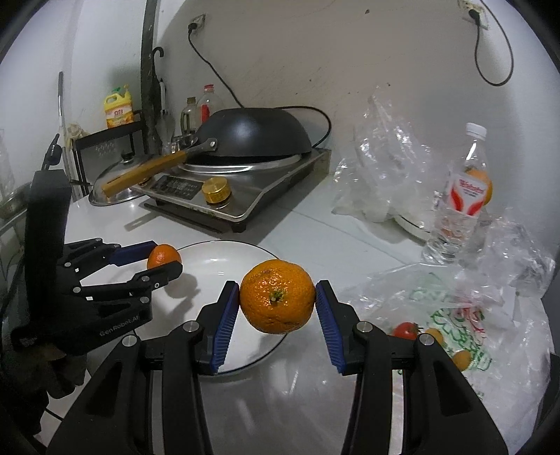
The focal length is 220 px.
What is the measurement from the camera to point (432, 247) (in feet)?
0.84

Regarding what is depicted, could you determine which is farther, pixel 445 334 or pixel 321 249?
pixel 321 249

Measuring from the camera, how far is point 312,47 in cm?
45.4

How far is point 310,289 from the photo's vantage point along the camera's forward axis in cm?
11.1

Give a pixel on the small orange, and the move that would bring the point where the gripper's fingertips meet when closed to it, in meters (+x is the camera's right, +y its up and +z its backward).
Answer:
[161,255], offset (-0.115, 0.010, -0.060)

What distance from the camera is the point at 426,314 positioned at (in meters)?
0.18

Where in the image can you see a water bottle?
[464,196]

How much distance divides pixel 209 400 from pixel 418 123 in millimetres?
668

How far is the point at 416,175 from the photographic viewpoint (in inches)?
9.85

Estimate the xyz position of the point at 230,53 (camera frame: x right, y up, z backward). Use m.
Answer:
(-0.165, 0.624, -0.569)

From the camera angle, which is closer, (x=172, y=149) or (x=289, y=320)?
(x=289, y=320)

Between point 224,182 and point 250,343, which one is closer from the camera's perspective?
point 250,343

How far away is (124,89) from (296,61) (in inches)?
31.57

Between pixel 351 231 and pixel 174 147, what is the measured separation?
598 millimetres

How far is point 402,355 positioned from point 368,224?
349 mm

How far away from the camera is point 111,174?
49.8cm

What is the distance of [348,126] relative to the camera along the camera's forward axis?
21.04 inches

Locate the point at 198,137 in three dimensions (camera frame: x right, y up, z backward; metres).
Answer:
(-0.175, 0.206, -0.431)

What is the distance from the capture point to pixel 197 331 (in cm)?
7.2
